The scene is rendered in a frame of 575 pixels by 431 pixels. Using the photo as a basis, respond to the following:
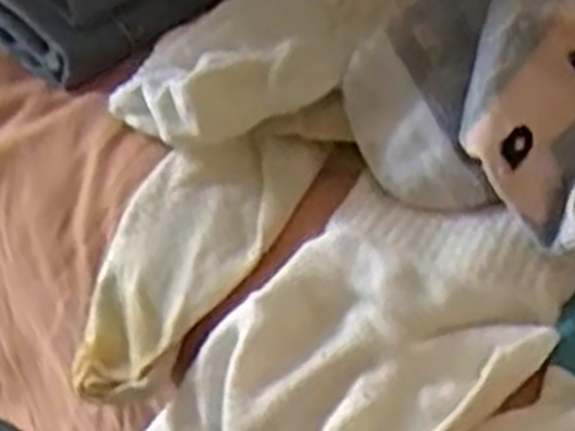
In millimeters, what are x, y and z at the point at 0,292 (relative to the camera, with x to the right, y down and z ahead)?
(-140, 38, 494)

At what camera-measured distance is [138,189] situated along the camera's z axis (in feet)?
1.239

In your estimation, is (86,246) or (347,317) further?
(86,246)

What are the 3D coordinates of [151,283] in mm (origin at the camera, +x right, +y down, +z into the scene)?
(-48, 24, 359)

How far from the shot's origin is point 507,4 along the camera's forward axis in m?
0.311

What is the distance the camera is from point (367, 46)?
348mm

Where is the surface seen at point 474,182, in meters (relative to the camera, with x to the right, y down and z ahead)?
(0.062, -0.011, 0.329)

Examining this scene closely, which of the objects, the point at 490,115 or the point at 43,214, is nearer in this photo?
the point at 490,115

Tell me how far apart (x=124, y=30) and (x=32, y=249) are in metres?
0.100

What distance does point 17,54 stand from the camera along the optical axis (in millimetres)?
436

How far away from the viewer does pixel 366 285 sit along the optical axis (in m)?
0.326

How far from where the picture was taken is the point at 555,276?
31.6 centimetres

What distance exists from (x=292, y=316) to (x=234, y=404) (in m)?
0.035

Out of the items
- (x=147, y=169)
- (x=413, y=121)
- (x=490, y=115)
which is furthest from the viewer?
(x=147, y=169)

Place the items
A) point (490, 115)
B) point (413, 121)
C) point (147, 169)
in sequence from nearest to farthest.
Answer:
point (490, 115)
point (413, 121)
point (147, 169)

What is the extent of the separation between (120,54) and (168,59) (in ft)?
0.155

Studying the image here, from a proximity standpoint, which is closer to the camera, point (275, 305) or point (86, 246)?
point (275, 305)

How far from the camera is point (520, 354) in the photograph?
29.6 cm

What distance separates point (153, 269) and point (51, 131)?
0.294ft

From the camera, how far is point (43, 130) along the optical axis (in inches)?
16.37

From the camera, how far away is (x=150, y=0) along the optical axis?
43.4cm

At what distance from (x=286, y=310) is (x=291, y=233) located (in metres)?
0.035

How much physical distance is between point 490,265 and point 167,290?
11.4 centimetres
